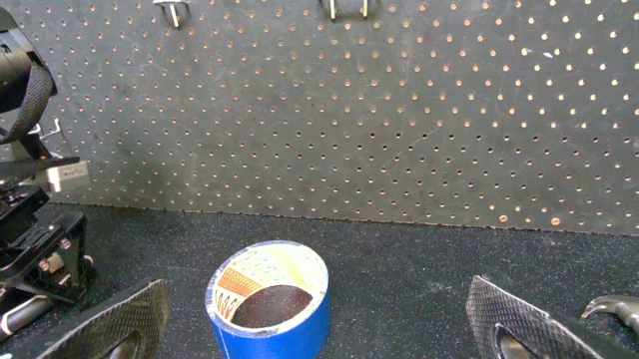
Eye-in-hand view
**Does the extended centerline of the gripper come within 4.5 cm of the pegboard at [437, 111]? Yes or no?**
no

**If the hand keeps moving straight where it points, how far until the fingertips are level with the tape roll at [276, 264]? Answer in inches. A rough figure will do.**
~6 in

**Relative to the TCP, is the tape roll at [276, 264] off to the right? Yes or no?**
no

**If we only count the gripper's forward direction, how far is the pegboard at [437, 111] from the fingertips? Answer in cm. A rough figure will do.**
~24 cm

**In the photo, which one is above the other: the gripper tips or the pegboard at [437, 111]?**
the pegboard at [437, 111]

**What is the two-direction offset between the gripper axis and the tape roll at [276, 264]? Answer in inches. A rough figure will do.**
left by 2 in, down by 5 in

